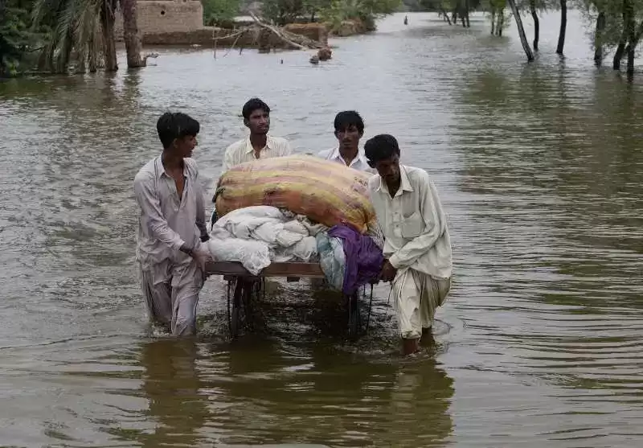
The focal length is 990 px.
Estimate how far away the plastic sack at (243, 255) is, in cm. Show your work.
Endpoints: (208, 240), (270, 263)
Physical size ≈ 37.0 cm
Size in pixels = √((270 − 208)² + (263 − 240)²) = 66 px
Distance from the camera = focal length × physical size / size in pixels = 990 × 37.0 / 66 = 555.0 cm
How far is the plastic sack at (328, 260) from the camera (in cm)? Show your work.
Endpoints: (327, 229), (337, 289)
Physical size ≈ 34.2 cm
Size in pixels = √((337 − 327)² + (289 − 229)²) = 61 px
Distance from the camera = focal length × physical size / size in pixels = 990 × 34.2 / 61 = 555.0 cm
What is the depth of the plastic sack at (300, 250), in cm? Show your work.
Endpoints: (287, 254), (314, 237)
Physical size ≈ 18.2 cm
Size in pixels = √((314 − 287)² + (254 − 237)²) = 32 px
Distance from the camera = focal length × physical size / size in pixels = 990 × 18.2 / 32 = 563.1 cm
